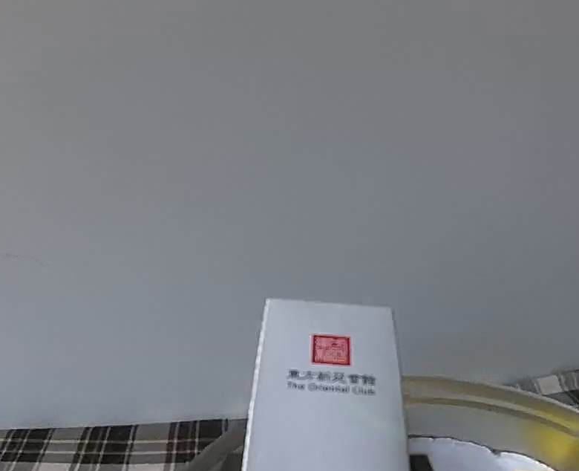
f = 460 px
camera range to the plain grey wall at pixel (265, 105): 27.8cm
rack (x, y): Not visible
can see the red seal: True
